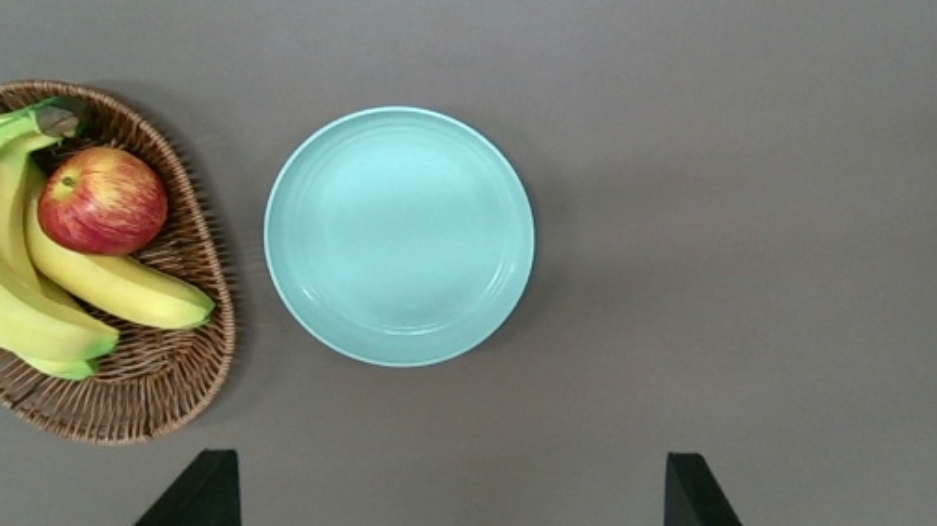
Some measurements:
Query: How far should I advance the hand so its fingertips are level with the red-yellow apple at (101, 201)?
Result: 30.5cm forward.
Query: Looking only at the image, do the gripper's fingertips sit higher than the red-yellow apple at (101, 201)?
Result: No.
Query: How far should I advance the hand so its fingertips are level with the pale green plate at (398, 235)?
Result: 38.8cm forward.
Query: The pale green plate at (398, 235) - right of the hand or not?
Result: no
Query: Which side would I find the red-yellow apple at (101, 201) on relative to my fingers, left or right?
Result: Left, that's it.
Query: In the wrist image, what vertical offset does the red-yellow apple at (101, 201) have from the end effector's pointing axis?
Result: 3.2cm up in the wrist view.
